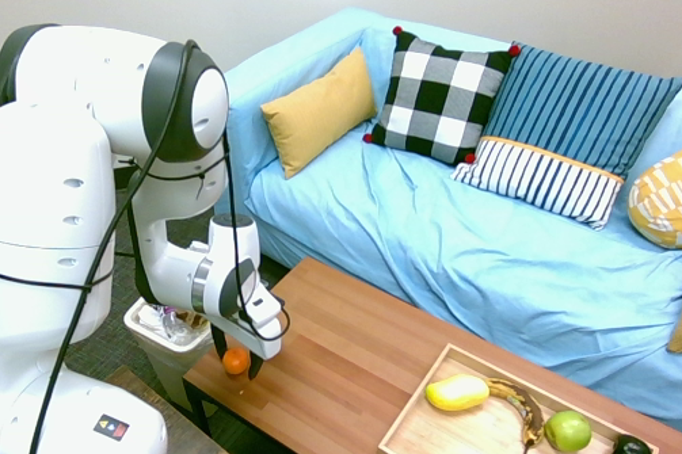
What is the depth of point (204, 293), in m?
0.84
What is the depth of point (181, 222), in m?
0.71
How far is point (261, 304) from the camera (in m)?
0.97
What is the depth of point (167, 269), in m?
0.85
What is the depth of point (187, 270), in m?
0.85
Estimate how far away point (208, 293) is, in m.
0.84
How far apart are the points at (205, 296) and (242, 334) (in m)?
0.20
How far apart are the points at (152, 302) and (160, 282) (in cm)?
4.4
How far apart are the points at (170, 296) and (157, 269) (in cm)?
4.8
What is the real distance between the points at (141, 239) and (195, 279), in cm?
10.7
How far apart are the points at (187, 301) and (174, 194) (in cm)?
23.3
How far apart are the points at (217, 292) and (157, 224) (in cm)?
15.2
